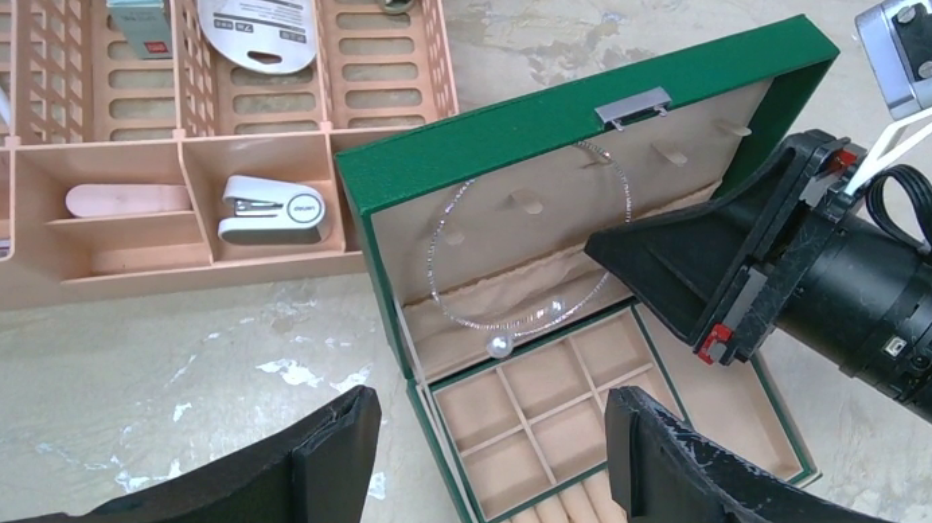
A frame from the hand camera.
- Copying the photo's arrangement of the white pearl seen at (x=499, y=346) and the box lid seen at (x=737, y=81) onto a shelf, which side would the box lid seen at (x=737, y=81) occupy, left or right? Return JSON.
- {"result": "right"}
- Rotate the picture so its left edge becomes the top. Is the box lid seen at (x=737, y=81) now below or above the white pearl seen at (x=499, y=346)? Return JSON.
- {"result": "below"}
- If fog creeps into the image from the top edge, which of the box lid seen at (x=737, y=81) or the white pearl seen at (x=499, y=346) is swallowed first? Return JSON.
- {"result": "the box lid"}
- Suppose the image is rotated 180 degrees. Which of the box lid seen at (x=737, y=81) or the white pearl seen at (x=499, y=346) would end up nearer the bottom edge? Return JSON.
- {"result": "the box lid"}
